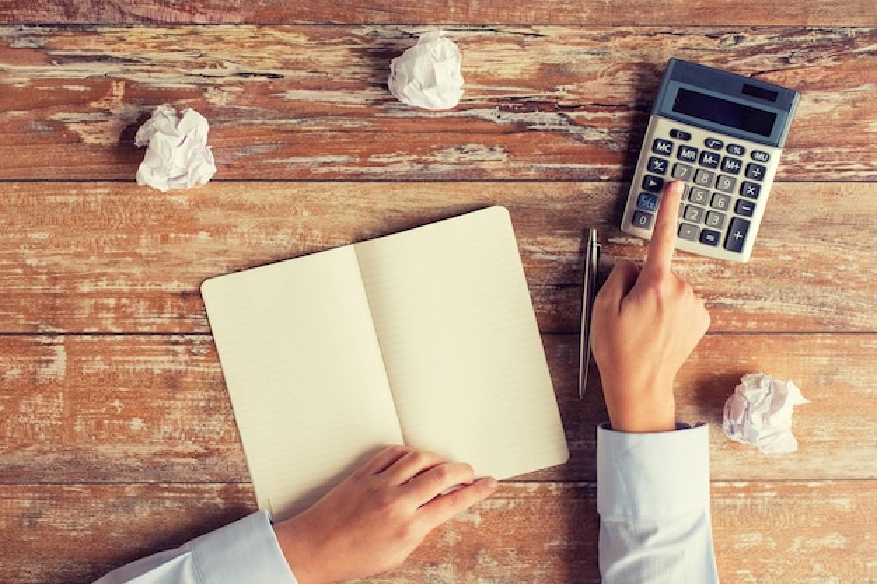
Quick one: depth of the silver pen at x=587, y=307?
approximately 0.996 m
What is the distance between the camera and the shirt cuff at x=652, y=472?
approximately 0.975 m
i need the depth for the open notebook at x=387, y=359
approximately 1.006 m
Along the viewing direction, how far away is the blank notebook page at x=465, y=345?
approximately 1.004 m
What's the depth to the white crumpled paper at x=762, y=413?
approximately 0.979 m
Estimate the camera's range to point x=477, y=357.
approximately 1.005 m
What's the depth to point x=90, y=252?
approximately 1.009 m
